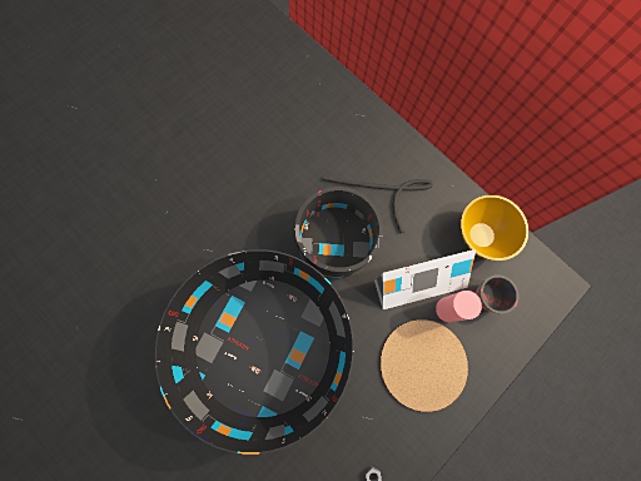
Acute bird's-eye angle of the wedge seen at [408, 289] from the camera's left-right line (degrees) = 15
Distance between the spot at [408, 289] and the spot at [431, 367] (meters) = 0.09
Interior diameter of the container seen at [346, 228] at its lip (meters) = 0.09
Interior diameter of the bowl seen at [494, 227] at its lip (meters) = 0.08
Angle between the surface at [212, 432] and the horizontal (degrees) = 83
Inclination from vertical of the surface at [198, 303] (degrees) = 17
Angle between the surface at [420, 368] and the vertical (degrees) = 90
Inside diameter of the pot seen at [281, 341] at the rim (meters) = 0.19
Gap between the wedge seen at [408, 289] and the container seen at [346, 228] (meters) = 0.02
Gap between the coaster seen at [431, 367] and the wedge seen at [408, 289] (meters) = 0.02
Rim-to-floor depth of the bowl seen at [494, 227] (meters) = 0.04
